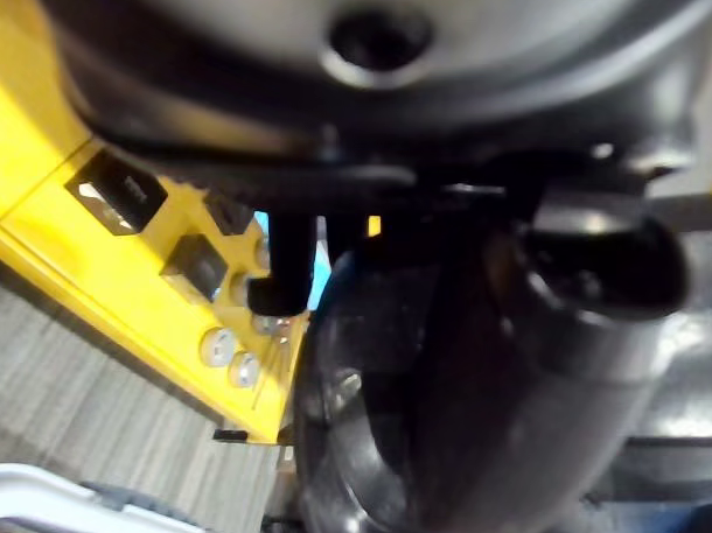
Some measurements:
Looking at this photo, is pixel (501, 425) farther from the camera than pixel (311, 521)?
=> no
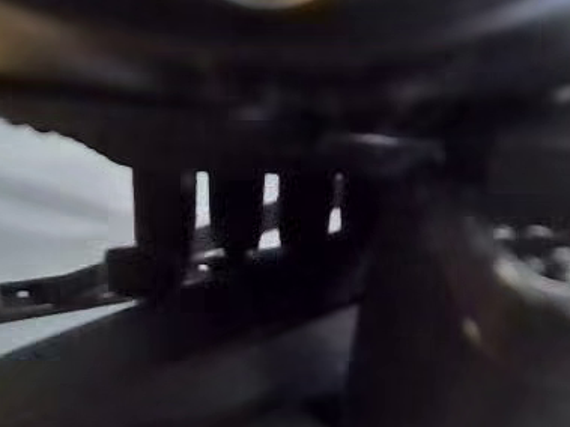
Looking at this photo, is pixel (206, 284) farther from the camera than pixel (357, 373)?
=> yes
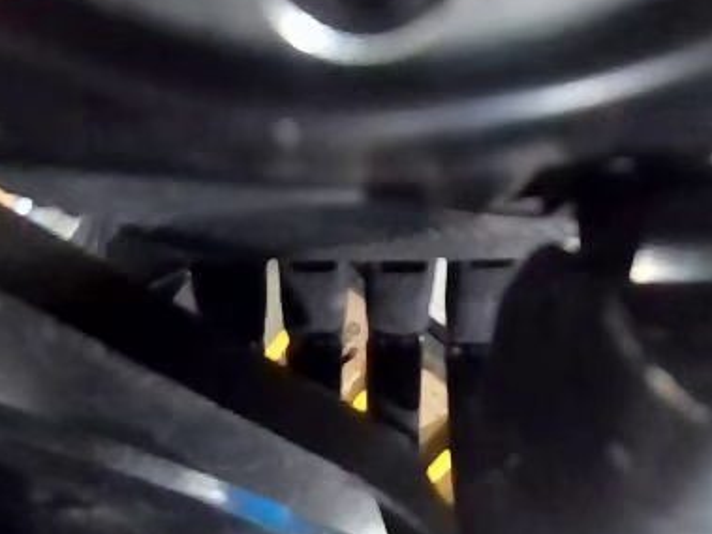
Looking at this photo, is pixel (429, 495) farther from the camera than pixel (128, 226)?
=> yes
